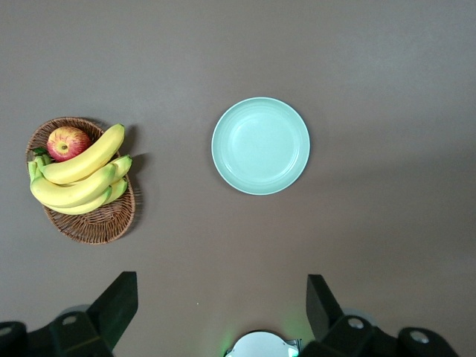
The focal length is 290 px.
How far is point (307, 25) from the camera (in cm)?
55.7
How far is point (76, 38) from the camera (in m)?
0.572
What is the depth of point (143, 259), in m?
0.680
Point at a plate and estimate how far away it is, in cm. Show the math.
Pixel: (261, 145)
Edge pixels: (211, 146), (310, 146)
Size in pixels = 310 − 211 = 99 px
Actual size ≈ 20.1 cm
Depth = focal length × actual size / size in pixels = 290 × 20.1 / 99 = 58.9 cm
